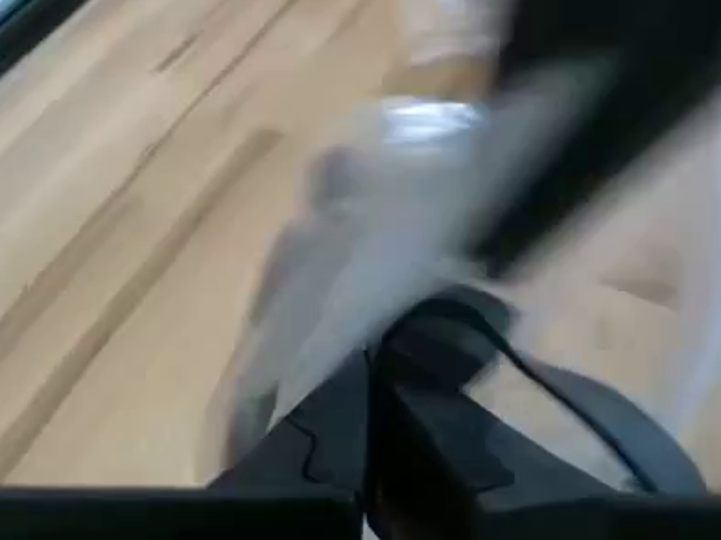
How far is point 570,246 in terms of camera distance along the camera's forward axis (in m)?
0.261

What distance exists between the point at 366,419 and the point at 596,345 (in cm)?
18.2

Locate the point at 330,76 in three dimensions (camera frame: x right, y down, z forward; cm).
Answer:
(-1.7, -10.8, 33.5)

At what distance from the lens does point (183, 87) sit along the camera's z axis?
33.9 cm

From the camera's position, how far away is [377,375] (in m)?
0.092

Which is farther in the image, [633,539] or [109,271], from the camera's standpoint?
[109,271]

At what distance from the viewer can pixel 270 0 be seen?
381mm

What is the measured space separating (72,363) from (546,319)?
0.197m

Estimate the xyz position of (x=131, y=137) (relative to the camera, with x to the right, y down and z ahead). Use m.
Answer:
(-0.127, -0.074, 0.320)

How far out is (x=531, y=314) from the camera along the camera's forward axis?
9.63 inches

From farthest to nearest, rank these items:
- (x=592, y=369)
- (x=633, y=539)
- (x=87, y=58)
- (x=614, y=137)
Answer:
(x=87, y=58), (x=592, y=369), (x=614, y=137), (x=633, y=539)

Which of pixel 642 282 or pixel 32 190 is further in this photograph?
pixel 32 190

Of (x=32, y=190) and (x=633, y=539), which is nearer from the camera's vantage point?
(x=633, y=539)

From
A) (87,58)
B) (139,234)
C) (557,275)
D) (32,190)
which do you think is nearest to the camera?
(557,275)

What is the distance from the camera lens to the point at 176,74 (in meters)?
0.347

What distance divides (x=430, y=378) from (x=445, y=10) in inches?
12.64

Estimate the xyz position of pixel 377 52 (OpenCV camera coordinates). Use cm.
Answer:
(0.8, -12.4, 34.3)

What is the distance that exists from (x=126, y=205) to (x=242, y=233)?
66mm

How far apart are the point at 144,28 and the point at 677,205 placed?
0.322m

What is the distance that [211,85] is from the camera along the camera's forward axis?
0.339 metres

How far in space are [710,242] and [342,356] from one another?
215mm

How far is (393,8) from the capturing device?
365mm

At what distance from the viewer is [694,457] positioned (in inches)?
8.30
